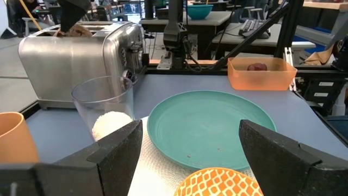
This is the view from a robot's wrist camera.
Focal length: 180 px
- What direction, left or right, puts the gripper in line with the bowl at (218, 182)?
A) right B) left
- A) right
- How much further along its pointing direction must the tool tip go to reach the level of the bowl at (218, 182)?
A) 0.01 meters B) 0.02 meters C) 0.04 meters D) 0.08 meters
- D) 0.08 meters
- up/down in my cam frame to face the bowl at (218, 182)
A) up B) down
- B) down
